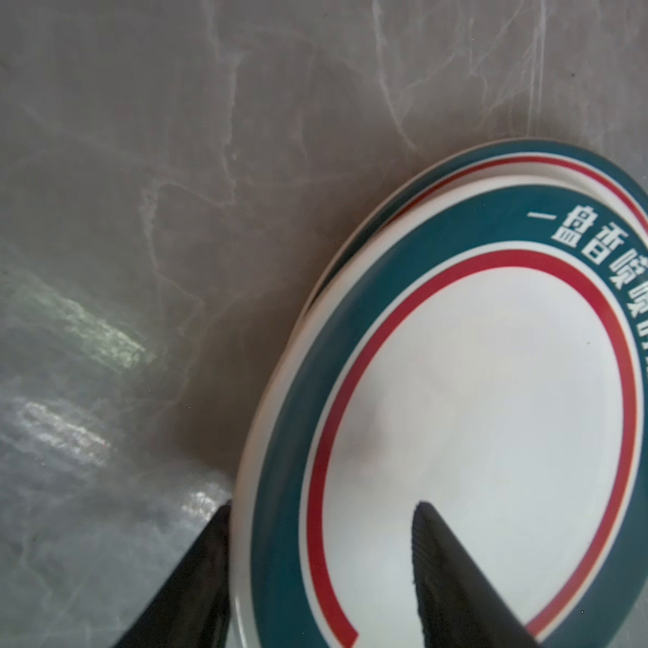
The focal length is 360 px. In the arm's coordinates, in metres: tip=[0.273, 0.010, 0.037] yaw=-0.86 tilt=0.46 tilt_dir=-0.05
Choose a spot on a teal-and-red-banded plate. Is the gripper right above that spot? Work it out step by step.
Teal-and-red-banded plate: at (481, 381)
Where the gripper would land: (312, 505)
Error right in the image ≈ 0.065 m
Error up in the image ≈ 0.025 m
Image right, in the arm's axes = (cos(yaw), sin(yaw)) = (cos(-0.86), sin(-0.86)) = (0.652, -0.758)
Image up, in the arm's axes = (-sin(yaw), cos(yaw)) = (0.758, 0.652)
Move = error right × image right + error up × image up = 0.065 × (0.652, -0.758) + 0.025 × (0.758, 0.652) = (0.061, -0.033) m
New position = tip + move = (0.273, 0.010) + (0.061, -0.033) = (0.334, -0.023) m
Distance to move = √(0.061² + (-0.033)²) = 0.069 m
Lined up (within 0.02 m)? 0.069 ≥ 0.02, so no
